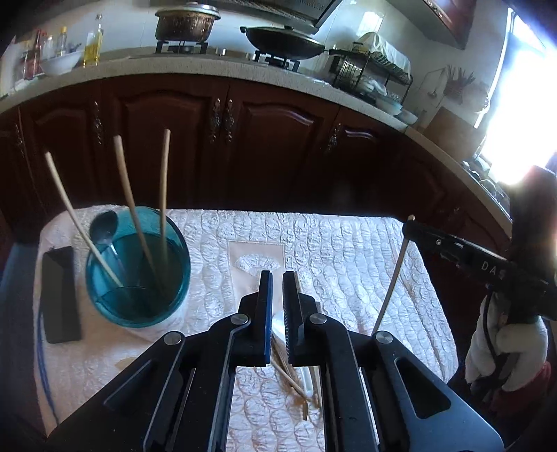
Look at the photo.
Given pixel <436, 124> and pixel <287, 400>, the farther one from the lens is pixel <436, 124>.
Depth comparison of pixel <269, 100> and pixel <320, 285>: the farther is pixel <269, 100>.
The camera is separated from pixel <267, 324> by 3.2 inches.
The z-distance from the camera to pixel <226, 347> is 2.5 inches.
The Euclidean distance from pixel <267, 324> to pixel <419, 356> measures 16.8 inches.
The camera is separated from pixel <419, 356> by 11.8 inches.
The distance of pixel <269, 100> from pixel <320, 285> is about 22.2 inches.
